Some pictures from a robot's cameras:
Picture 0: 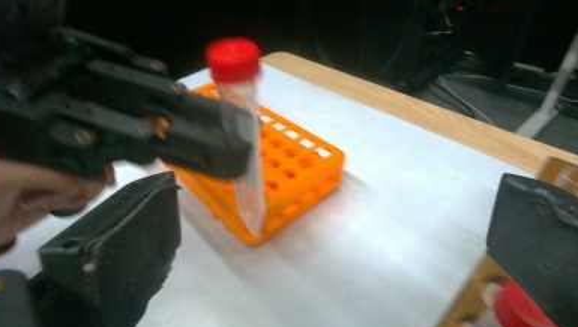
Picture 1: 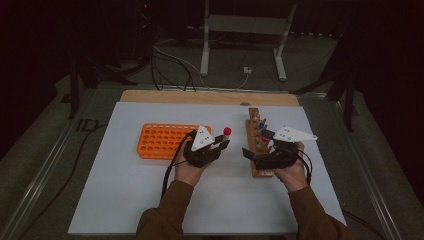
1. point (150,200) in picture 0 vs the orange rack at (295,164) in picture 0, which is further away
The orange rack at (295,164) in picture 0 is further away.
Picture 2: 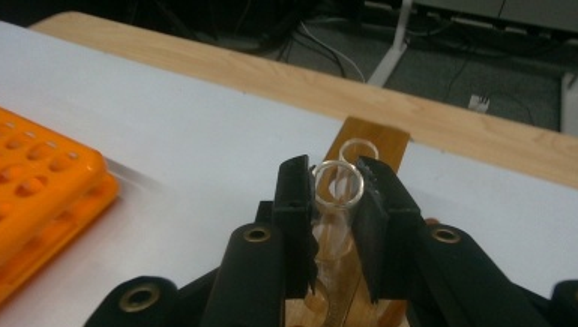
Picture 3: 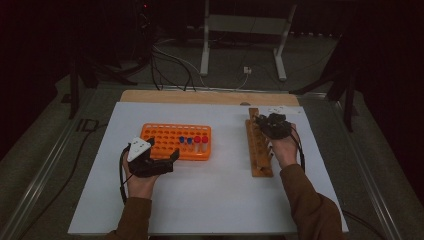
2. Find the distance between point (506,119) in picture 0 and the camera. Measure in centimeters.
Close to 149.2 centimetres.
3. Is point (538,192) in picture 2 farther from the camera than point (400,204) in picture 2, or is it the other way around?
Point (538,192) in picture 2, I'd say.
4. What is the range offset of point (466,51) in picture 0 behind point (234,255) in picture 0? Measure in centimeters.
Roughly 165.9 centimetres.
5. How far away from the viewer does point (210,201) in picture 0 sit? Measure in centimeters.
Looks like 30.9 centimetres.
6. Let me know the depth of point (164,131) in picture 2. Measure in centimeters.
I'd say 30.4 centimetres.
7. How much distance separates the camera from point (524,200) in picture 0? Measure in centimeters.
Approximately 7.3 centimetres.
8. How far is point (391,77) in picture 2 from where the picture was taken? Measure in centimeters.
It's 146.2 centimetres away.
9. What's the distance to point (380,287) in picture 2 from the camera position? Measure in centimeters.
About 7.7 centimetres.
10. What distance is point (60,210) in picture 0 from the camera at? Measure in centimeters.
Point (60,210) in picture 0 sits about 20.2 centimetres away.
